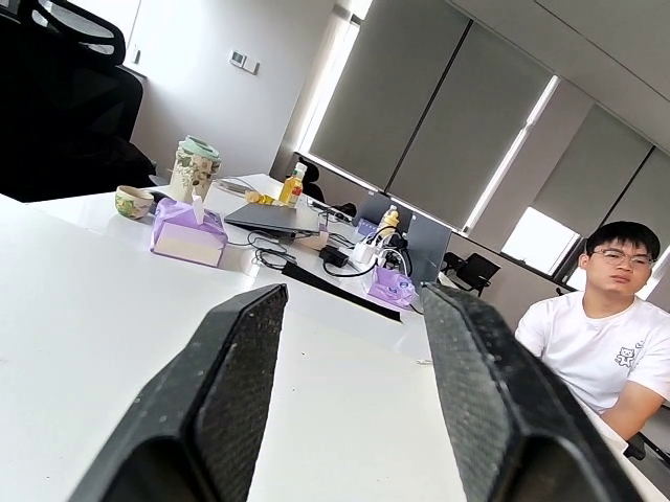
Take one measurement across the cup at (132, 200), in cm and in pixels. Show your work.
Physical size ~ 5.1 cm
Edge pixels: (128, 216), (136, 188)
Apparent size = sqrt((136 - 128)**2 + (216 - 188)**2) = 29 px
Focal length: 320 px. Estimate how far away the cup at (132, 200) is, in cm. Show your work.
Depth = focal length * physical size / apparent size = 320 * 5.1 / 29 = 56.3 cm
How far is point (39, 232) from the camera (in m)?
0.393
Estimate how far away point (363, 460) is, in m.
0.303
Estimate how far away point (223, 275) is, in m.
0.518
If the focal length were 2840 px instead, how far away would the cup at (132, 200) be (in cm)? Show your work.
Depth = focal length * physical size / apparent size = 2840 * 5.1 / 29 = 499.4 cm
